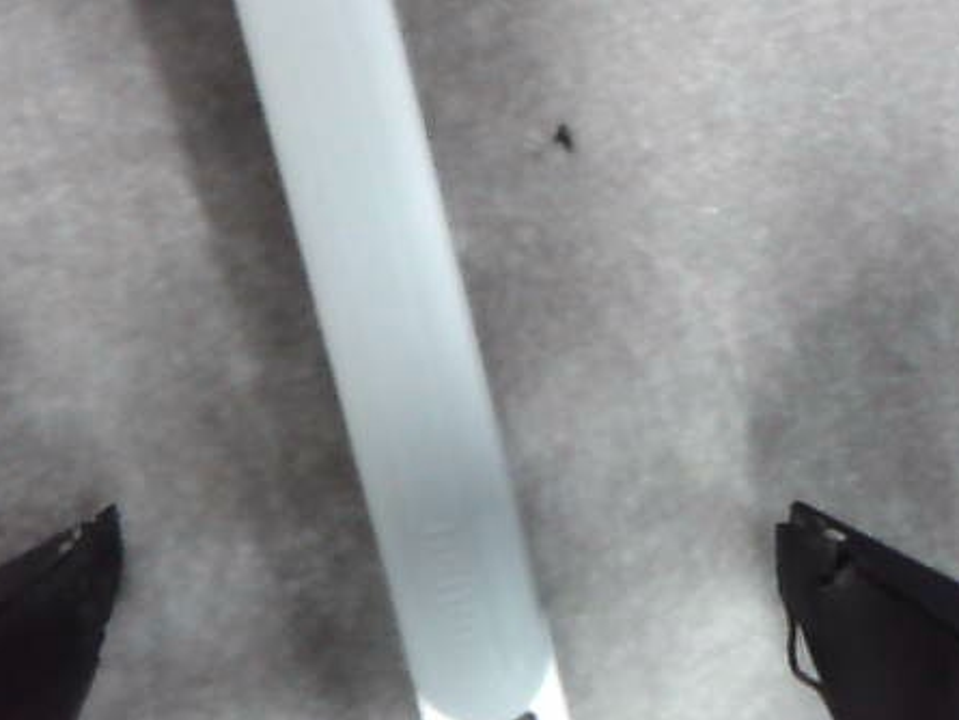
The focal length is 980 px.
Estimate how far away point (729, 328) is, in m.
0.141
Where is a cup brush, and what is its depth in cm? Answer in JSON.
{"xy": [376, 322], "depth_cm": 12.2}
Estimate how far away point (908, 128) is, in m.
0.143
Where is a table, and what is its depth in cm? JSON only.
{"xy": [783, 257], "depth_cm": 14.1}
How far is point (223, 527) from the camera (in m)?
0.136
